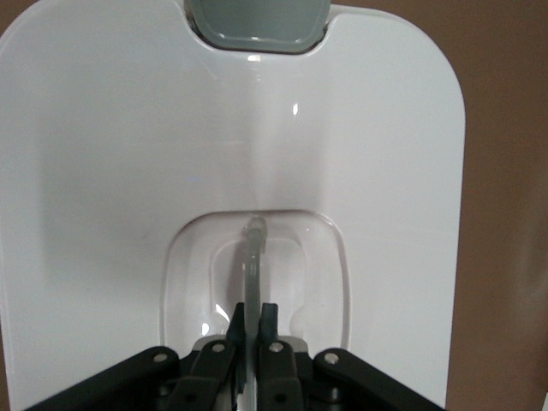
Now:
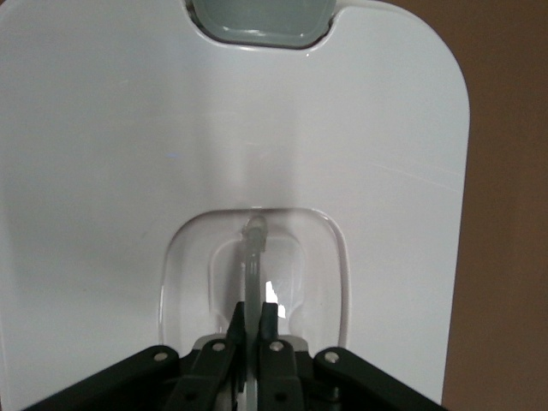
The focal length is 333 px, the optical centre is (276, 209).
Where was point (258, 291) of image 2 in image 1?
moved
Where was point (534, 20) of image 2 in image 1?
[496, 79]
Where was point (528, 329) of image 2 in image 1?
[468, 338]
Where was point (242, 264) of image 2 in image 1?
moved
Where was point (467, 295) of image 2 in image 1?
hidden
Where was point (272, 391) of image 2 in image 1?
on the gripper
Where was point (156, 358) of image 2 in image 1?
on the gripper
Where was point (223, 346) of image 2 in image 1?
on the gripper
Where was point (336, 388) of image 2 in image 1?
on the gripper
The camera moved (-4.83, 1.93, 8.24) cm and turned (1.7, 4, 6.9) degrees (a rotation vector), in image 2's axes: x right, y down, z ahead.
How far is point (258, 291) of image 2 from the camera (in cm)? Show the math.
Same point in image 1: it moved, so can't triangulate
Depth by eye ≈ 14.2 cm
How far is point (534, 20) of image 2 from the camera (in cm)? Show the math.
Same point in image 1: (496, 79)
Lens distortion: small
Corrected for the turn = (496, 79) rotated by (-1.7, -4, -6.9) degrees = (446, 72)
Parallax in x = 446 - 534 = -88 px
Pixels from centre = 446 - 276 = 170 px
Depth = (focal length * move right - pixels from centre * move ahead) / parallax = (333 * (-4.83) - 170 * 8.24) / (-88) = (-1608.39 - 1400.8) / (-88) = -3009.19 / (-88) = 34.2 cm
